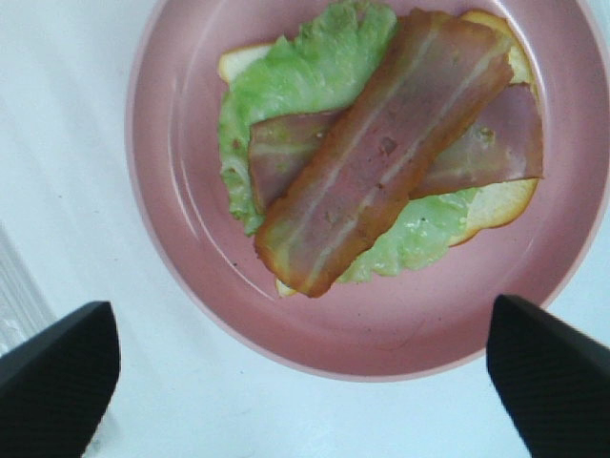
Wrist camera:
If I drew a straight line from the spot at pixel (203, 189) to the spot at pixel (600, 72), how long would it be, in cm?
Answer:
Around 18.0 centimetres.
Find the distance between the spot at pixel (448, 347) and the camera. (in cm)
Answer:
Its depth is about 22.1 centimetres.
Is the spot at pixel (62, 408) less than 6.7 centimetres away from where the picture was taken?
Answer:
no
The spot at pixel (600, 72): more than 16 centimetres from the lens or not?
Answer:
yes
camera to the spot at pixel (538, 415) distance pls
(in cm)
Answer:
The spot at pixel (538, 415) sits about 10.0 centimetres away.
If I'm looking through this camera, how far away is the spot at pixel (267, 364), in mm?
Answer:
Roughly 246 millimetres from the viewpoint.
